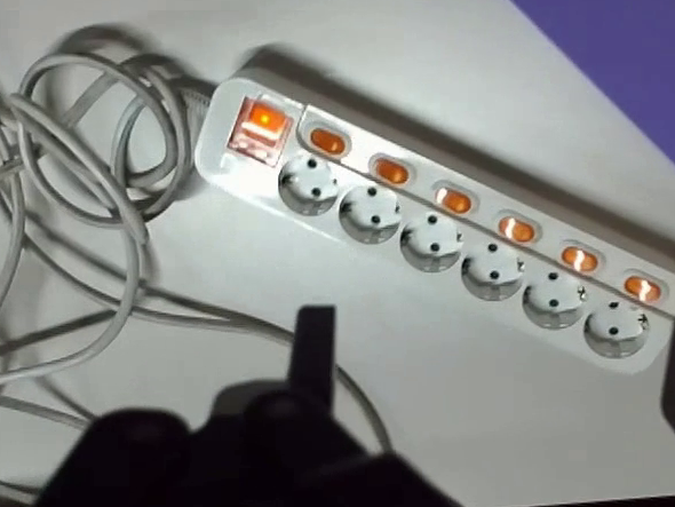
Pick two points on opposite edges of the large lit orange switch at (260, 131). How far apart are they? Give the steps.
Actual size ~ 3.5 cm
Endpoints: (250, 158), (271, 105)
Size in pixels = sqrt((271 - 250)**2 + (158 - 105)**2) = 57 px
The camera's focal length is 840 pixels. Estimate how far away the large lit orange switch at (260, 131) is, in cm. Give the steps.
Distance = focal length * actual size / size in pixels = 840 * 3.5 / 57 = 51.6 cm
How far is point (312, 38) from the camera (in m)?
0.520
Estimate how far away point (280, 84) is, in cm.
51.1
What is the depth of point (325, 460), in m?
0.105
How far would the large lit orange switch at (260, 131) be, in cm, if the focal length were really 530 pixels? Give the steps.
Distance = focal length * actual size / size in pixels = 530 * 3.5 / 57 = 32.5 cm
